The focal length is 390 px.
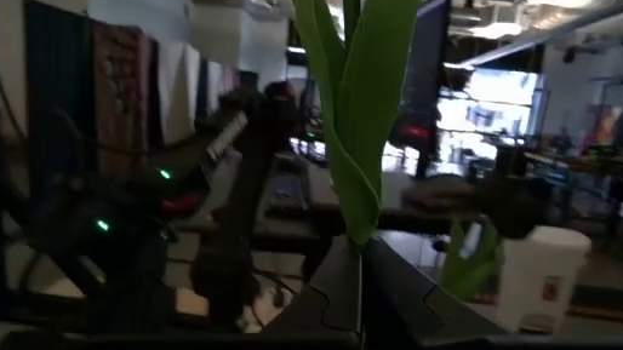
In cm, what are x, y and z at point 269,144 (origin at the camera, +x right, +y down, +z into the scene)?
(-6.5, -4.7, 61.7)

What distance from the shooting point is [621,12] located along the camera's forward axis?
368.7cm

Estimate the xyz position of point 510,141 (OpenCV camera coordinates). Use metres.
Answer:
(2.522, -0.428, 4.901)

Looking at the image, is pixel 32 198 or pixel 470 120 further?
pixel 470 120

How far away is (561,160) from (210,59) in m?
4.495

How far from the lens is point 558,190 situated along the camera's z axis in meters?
4.419

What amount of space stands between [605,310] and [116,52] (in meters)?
4.420

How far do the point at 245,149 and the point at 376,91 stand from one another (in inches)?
20.66

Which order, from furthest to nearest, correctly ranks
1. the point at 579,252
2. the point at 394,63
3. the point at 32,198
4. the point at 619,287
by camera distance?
the point at 619,287 > the point at 579,252 > the point at 32,198 > the point at 394,63

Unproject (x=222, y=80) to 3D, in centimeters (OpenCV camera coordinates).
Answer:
(-119.0, -126.1, 533.1)

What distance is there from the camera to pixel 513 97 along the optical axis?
4.869 metres

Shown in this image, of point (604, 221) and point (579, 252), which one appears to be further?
point (604, 221)

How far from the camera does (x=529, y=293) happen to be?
7.299ft

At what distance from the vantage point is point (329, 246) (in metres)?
0.966

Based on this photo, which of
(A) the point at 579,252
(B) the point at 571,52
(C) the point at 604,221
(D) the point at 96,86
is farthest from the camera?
(B) the point at 571,52

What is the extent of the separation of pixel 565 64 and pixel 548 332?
3.750 meters

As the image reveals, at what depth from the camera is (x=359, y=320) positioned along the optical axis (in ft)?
0.208

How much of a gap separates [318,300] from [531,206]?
12.52 inches

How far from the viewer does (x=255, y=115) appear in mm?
580

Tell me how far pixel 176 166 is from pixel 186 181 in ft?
0.074

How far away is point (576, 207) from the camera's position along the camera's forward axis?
14.099 feet

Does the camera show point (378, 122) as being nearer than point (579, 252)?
Yes

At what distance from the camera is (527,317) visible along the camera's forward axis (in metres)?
2.246
